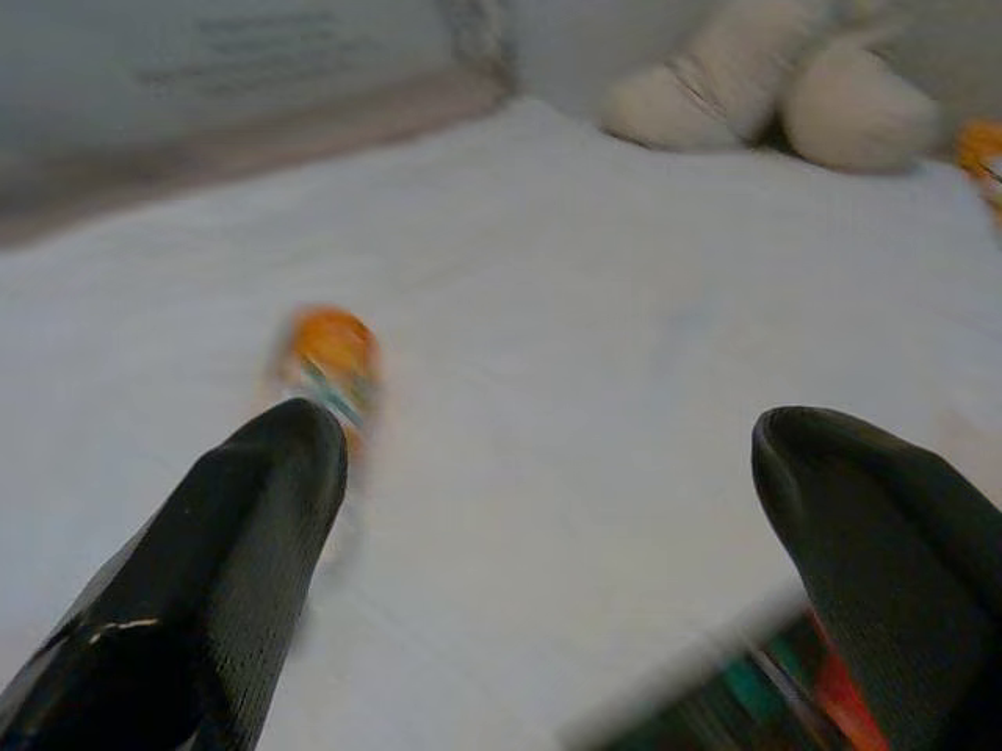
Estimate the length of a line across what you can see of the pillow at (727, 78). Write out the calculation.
Real span ≈ 16.6 cm
Opposite edges: (696, 36), (763, 127)
Span in the image = √((763 − 696)² + (127 − 36)²) = 113 px
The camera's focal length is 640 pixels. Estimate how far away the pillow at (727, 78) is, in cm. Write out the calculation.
Depth = focal length × real span ÷ span in the image = 640 × 16.6 ÷ 113 = 94.0 cm
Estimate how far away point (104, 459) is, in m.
0.34
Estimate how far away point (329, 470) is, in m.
0.10
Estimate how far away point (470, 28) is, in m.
1.06
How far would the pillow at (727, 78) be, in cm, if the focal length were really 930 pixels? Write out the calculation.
Depth = focal length × real span ÷ span in the image = 930 × 16.6 ÷ 113 = 136.6 cm
